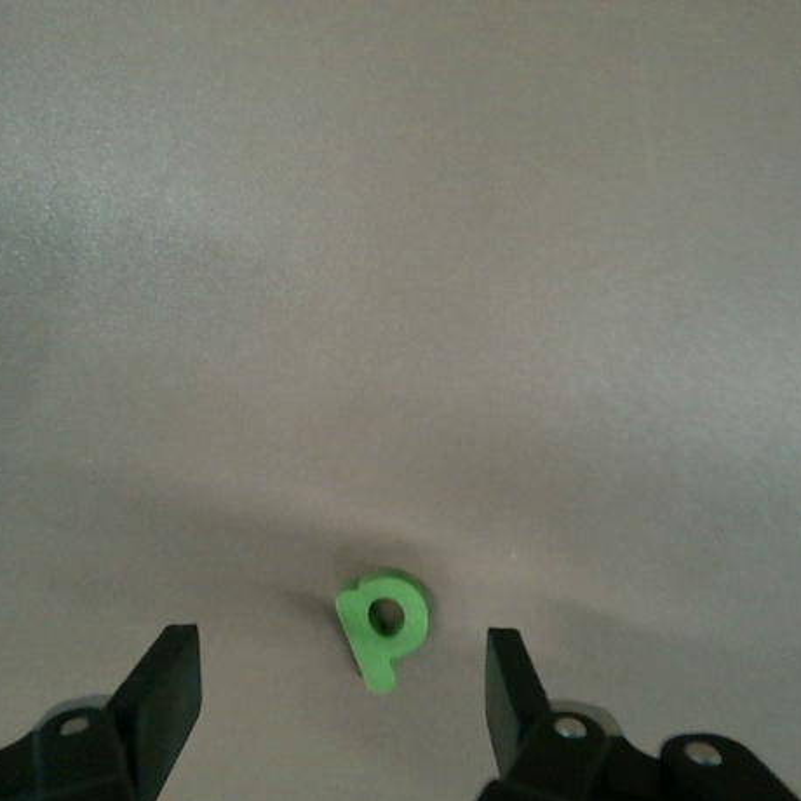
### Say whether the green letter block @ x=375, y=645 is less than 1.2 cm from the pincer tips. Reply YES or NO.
NO

